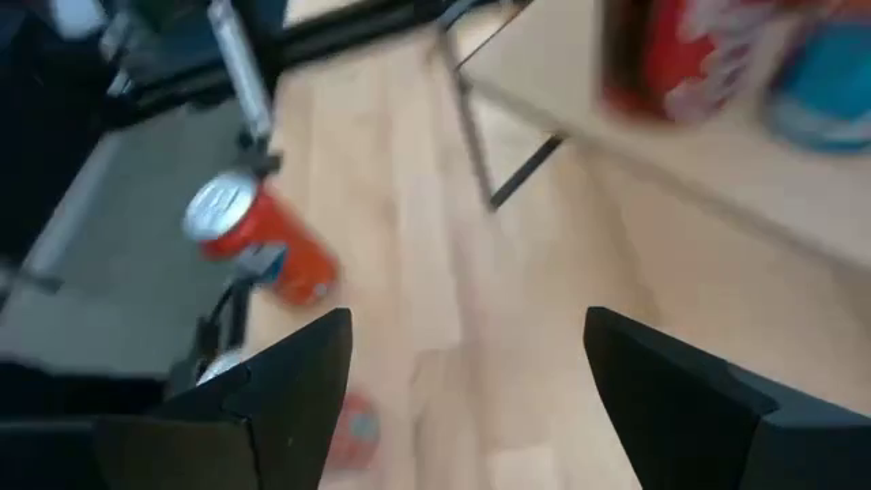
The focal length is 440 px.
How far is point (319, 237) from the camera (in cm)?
42.7
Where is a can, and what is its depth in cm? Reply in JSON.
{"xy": [247, 230], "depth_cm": 30.1}
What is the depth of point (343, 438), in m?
0.28
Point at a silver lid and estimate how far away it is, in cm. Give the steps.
Position in the image: (222, 202)
Edges: (188, 236), (248, 176)
Span in the image = √((248 − 188)² + (236 − 176)²) = 85 px
True span ≈ 5.7 cm
Distance = focal length × true span / span in the image = 440 × 5.7 / 85 = 29.5 cm
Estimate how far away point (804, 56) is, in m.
0.17
